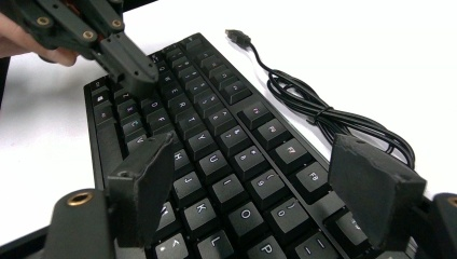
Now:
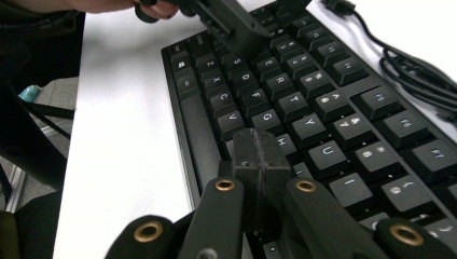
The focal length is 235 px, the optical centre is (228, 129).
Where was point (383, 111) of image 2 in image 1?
[257, 122]
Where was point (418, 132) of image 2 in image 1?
[281, 135]
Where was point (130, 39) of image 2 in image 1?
[57, 78]
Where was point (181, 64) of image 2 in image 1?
[100, 98]
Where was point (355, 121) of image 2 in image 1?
[236, 132]
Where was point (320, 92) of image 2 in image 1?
[213, 111]
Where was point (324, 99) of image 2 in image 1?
[215, 117]
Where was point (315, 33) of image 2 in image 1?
[213, 63]
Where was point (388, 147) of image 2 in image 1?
[260, 149]
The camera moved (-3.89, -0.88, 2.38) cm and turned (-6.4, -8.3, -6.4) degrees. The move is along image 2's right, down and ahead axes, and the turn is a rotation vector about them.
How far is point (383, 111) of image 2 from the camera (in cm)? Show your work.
Same point in image 1: (257, 122)
Lens distortion: small
Corrected for the turn = (257, 122) rotated by (6.4, 8.3, 6.4) degrees = (295, 100)
Disparity in x = 295 - 383 = -88 px
Pixels from centre = 295 - 228 = 67 px
Depth = (focal length · move right - pixels from centre · move ahead) / disparity = (235 · (-3.89) - 67 · 2.38) / (-88) = (-914.15 - 159.46) / (-88) = -1073.61 / (-88) = 12.2 cm
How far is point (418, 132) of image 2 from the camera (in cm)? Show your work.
Same point in image 1: (281, 135)
Lens distortion: small
Corrected for the turn = (281, 135) rotated by (6.4, 8.3, 6.4) degrees = (319, 117)
Disparity in x = 319 - 418 = -99 px
Pixels from centre = 319 - 228 = 91 px
Depth = (focal length · move right - pixels from centre · move ahead) / disparity = (235 · (-3.89) - 91 · 2.38) / (-99) = (-914.15 - 216.58) / (-99) = -1130.73 / (-99) = 11.4 cm
